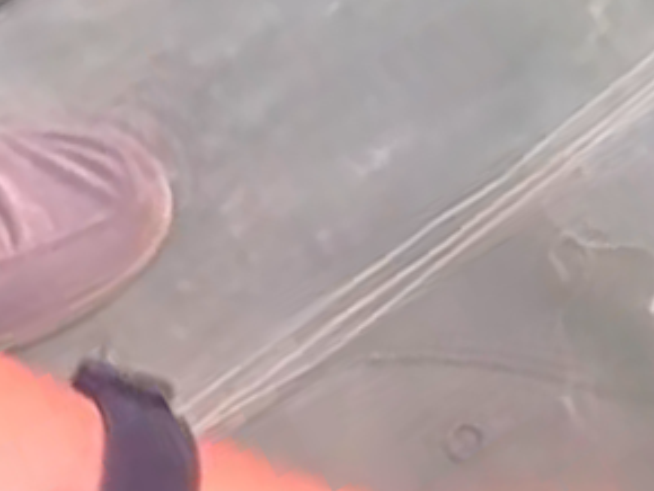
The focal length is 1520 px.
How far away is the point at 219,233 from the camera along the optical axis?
2.298 ft

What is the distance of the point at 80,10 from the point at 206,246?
131mm

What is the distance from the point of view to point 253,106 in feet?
2.341

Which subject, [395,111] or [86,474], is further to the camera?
[395,111]

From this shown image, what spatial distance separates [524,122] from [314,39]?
10.7 centimetres

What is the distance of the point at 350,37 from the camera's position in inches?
28.12

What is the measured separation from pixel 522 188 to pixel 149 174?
6.65 inches

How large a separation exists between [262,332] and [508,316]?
0.110 m

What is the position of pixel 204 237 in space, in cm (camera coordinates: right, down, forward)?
(-5.6, -0.4, 70.0)

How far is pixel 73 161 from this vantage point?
68.9cm

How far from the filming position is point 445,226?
68.8 centimetres

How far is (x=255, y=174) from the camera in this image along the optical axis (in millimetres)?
706

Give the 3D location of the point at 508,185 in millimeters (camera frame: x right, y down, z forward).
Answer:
(83, -27, 689)

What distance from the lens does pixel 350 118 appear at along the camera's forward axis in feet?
2.316

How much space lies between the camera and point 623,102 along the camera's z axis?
69.8 cm

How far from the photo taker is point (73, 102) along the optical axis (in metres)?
0.712

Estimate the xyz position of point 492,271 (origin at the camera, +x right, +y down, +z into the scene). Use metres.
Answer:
(0.074, 0.012, 0.680)

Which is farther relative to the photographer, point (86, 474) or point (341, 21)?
point (341, 21)

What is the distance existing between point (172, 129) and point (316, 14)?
0.287ft

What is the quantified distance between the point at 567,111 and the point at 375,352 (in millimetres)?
143
